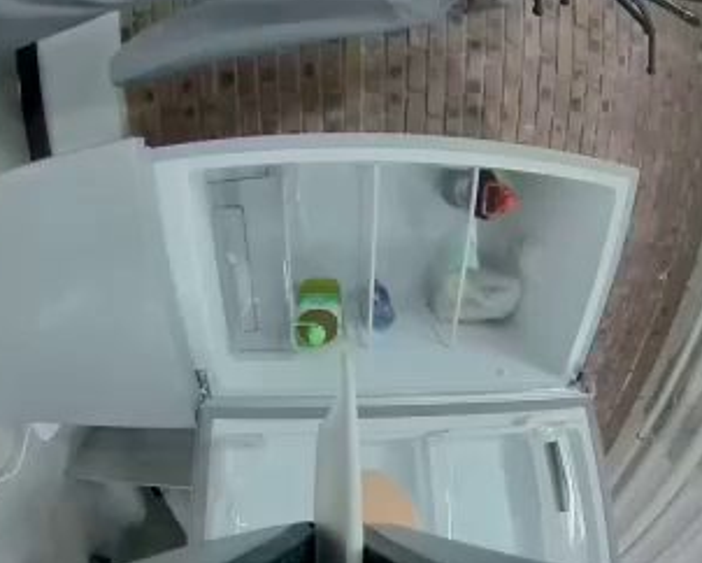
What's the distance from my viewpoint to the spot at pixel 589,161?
~55 centimeters
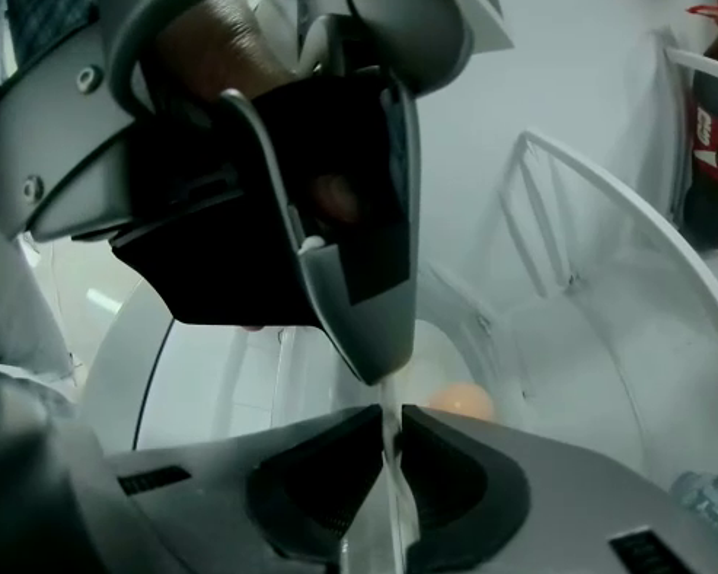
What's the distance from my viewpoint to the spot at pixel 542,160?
~14 centimeters
